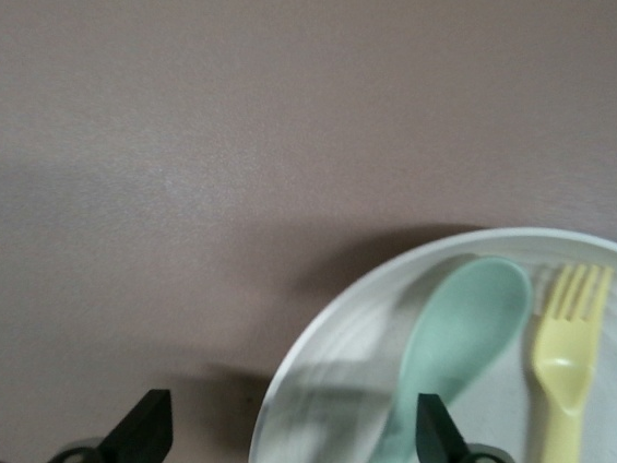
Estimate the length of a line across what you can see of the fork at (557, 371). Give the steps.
Actual size ~ 2.4 cm
Endpoints: (532, 367), (592, 378)
Apparent size = sqrt((592 - 532)**2 + (378 - 367)**2) = 61 px
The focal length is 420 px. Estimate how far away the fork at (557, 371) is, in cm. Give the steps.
Depth = focal length * actual size / apparent size = 420 * 2.4 / 61 = 16.5 cm
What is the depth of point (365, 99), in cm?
16.7
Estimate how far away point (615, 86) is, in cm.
16.8
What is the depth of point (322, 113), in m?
0.17
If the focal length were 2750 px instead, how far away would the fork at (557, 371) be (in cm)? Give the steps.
Depth = focal length * actual size / apparent size = 2750 * 2.4 / 61 = 108.2 cm
